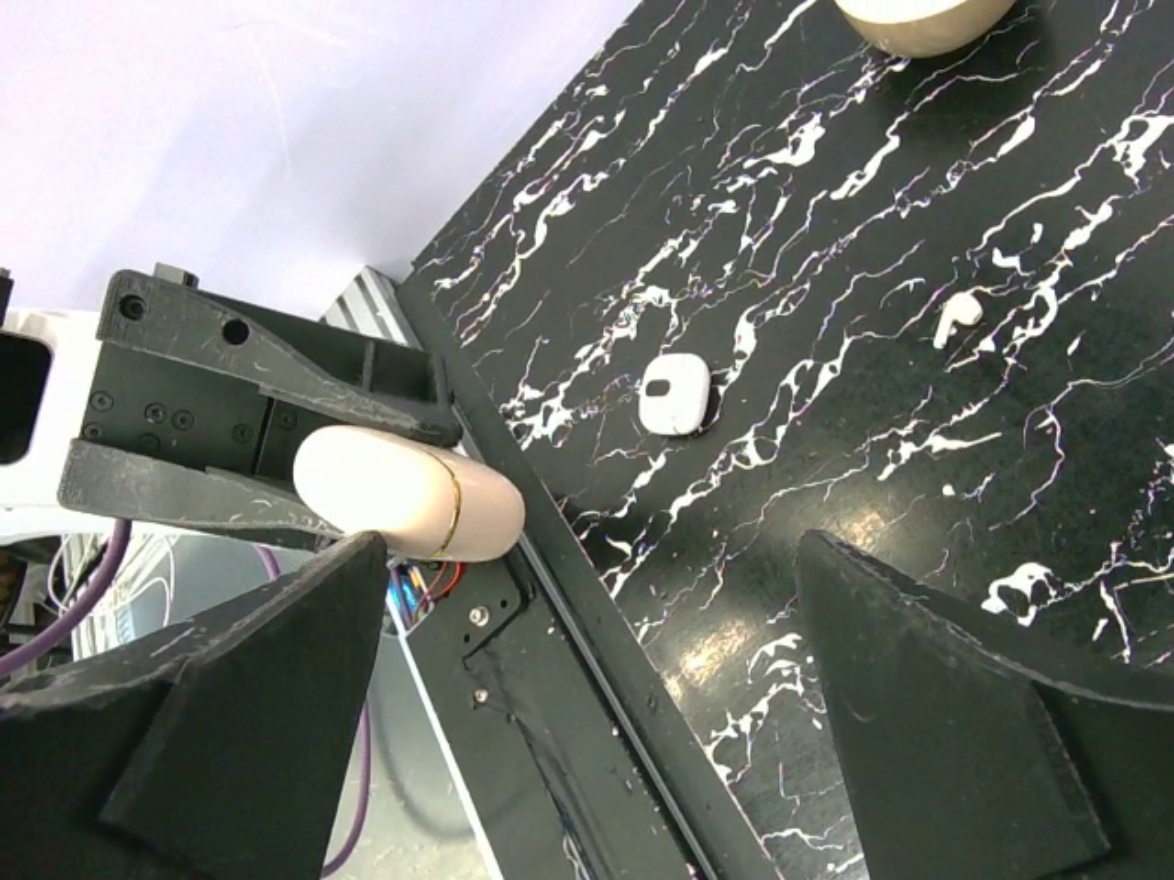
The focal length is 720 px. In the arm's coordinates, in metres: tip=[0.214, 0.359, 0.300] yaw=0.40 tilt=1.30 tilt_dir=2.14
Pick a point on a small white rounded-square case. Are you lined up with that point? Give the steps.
Small white rounded-square case: at (675, 393)
Going straight down, the gripper lands at: (889, 653)
Error right in the picture ≈ -0.099 m
Error up in the picture ≈ 0.164 m
Picture right, in the arm's axes = (cos(yaw), sin(yaw)) = (cos(0.40), sin(0.40)) = (0.921, 0.389)
Picture up, in the arm's axes = (-sin(yaw), cos(yaw)) = (-0.389, 0.921)
Move = error right × picture right + error up × picture up = -0.099 × (0.921, 0.389) + 0.164 × (-0.389, 0.921) = (-0.155, 0.113) m
Target = tip + move = (0.214, 0.359) + (-0.155, 0.113) = (0.059, 0.472) m
Distance to move = √((-0.155)² + 0.113²) = 0.192 m
Lined up (within 0.02 m)? 0.192 ≥ 0.02, so no
